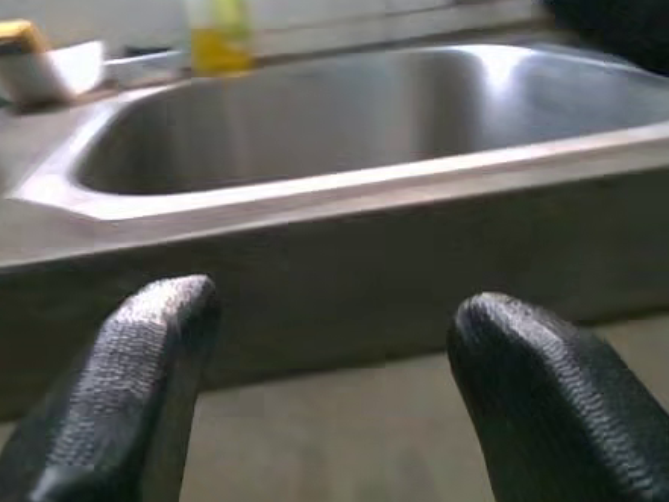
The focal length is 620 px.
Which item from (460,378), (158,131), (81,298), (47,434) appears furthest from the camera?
(158,131)

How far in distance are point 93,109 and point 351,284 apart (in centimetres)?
43.0

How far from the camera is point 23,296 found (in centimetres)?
26.3

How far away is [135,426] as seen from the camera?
61 mm

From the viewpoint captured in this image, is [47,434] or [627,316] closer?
[47,434]

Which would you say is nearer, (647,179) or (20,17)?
(647,179)

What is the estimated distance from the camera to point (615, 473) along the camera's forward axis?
62 mm

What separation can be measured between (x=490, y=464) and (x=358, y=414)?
251mm

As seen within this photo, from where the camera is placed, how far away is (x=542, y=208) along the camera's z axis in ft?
0.923

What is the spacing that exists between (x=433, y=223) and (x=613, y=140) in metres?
0.115

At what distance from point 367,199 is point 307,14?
0.576 metres

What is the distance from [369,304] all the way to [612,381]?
0.216 metres

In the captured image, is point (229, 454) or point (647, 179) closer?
point (647, 179)

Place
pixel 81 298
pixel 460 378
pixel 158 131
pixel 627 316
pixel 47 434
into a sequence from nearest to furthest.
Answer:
pixel 47 434 < pixel 460 378 < pixel 81 298 < pixel 627 316 < pixel 158 131

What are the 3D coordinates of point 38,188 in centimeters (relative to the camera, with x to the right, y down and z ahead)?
(-17.5, -3.7, 35.4)

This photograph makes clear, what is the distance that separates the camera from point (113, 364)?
0.067 metres

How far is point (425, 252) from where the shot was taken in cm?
28.0

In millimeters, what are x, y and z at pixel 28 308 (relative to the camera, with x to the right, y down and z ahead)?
(-136, 26, 266)

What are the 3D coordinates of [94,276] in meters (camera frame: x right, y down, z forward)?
(-0.105, 0.011, 0.264)

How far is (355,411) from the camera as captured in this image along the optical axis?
33.9cm

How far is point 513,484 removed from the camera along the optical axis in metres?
0.085

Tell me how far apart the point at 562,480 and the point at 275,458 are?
0.979 ft

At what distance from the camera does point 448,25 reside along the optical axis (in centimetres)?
81.2
